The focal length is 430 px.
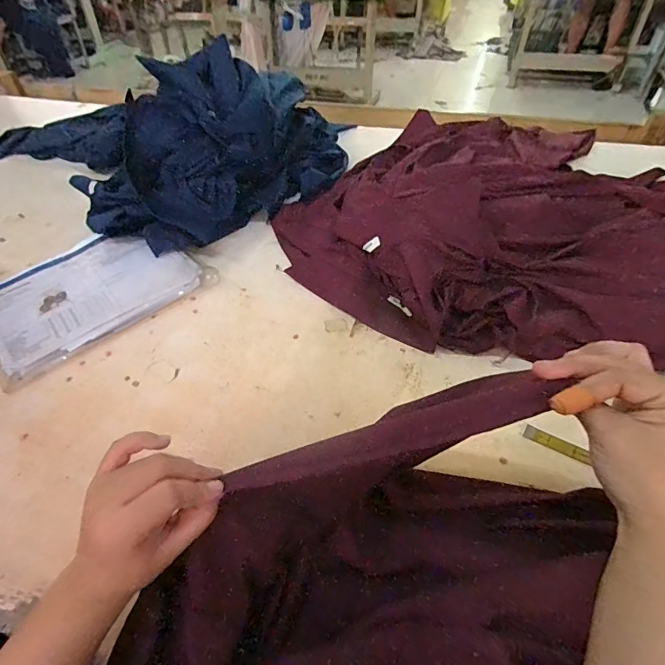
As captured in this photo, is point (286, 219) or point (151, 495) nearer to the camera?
point (151, 495)

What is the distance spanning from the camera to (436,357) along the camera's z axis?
22.30 inches

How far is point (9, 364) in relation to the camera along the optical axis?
0.553 metres

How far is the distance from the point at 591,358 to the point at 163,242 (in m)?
0.656

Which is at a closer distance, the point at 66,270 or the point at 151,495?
the point at 151,495

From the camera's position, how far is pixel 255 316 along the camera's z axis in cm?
63.8

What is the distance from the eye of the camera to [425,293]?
578 millimetres

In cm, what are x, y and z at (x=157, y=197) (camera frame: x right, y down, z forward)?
(-30.8, -23.5, 74.8)

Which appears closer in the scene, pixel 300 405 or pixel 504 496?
pixel 504 496

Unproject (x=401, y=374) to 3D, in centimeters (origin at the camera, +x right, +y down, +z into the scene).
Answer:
(8.6, 5.4, 55.0)

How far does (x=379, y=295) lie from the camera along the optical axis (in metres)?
0.643

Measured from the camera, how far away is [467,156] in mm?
818

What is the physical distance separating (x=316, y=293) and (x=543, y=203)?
0.364 m

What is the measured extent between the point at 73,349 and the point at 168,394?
0.554 feet

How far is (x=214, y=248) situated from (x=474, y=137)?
1.815 feet

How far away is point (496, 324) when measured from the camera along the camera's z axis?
564 millimetres

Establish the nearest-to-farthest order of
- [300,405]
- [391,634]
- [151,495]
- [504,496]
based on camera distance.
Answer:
[151,495] < [391,634] < [504,496] < [300,405]

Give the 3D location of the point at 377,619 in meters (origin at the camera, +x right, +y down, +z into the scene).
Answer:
(0.035, 0.225, 0.331)

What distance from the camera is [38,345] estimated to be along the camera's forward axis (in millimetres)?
580

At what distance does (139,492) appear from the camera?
0.806ft

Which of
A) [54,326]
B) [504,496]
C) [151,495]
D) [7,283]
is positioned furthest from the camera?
[7,283]

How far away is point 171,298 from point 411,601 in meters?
0.511

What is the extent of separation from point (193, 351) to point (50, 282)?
0.307 metres
